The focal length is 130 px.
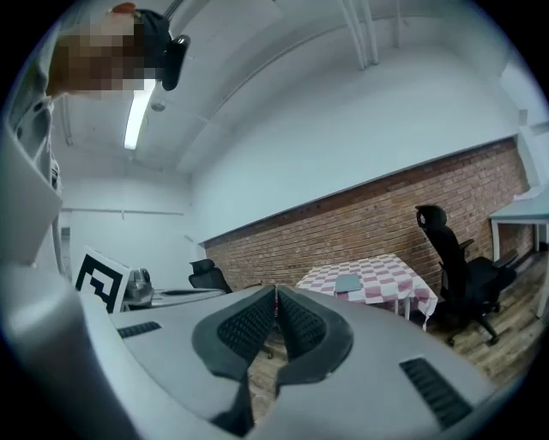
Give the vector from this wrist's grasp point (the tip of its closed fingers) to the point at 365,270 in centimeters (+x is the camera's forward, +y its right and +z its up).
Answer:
(69.5, 66.3, -31.0)

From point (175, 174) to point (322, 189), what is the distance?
3247mm

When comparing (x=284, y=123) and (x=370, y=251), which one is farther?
(x=284, y=123)

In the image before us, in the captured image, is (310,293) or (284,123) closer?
(310,293)

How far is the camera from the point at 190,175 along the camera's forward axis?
9.382 ft

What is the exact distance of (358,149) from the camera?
3.233ft

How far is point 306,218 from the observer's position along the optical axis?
1403mm

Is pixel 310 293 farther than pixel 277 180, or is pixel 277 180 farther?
pixel 277 180

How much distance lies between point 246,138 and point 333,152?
4.387ft

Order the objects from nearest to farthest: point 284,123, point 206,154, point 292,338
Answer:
point 292,338
point 284,123
point 206,154

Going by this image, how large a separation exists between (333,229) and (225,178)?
180.0 centimetres

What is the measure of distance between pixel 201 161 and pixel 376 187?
10.592 ft

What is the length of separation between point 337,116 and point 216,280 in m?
2.316

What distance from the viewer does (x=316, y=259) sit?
1.322 metres

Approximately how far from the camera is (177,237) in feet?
7.725

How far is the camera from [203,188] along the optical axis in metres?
2.439

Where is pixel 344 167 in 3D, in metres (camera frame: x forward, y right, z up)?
(1.064, 0.631, 0.492)

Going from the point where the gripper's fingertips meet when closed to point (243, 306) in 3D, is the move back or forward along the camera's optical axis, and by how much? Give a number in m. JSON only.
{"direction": "back", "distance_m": 0.036}

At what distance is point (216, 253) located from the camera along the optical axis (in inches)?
93.31

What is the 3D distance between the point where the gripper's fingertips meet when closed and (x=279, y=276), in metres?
1.609

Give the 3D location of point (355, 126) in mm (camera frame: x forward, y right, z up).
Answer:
(978, 773, 909)

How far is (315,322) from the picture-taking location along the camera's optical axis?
0.060 m

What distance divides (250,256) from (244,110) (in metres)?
2.296

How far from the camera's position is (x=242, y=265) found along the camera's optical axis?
195.0 cm

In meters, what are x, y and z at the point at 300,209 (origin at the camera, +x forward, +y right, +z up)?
(1.442, 0.280, 0.127)

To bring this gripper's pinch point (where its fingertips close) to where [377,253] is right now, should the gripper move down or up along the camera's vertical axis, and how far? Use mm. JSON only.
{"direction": "down", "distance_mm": 247}

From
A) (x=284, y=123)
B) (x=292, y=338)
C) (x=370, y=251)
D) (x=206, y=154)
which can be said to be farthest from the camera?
(x=206, y=154)
